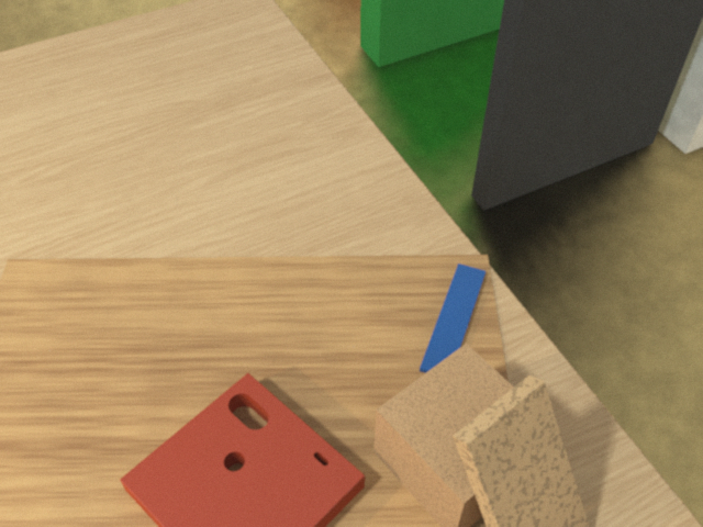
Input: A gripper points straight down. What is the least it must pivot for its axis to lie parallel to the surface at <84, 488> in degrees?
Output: approximately 90°
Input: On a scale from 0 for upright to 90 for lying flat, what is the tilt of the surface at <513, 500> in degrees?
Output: approximately 33°
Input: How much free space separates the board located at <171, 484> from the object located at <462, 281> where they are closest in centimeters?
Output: approximately 8.8 cm
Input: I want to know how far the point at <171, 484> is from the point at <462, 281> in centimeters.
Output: approximately 25.6 cm
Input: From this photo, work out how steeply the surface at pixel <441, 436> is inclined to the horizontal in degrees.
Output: approximately 0°
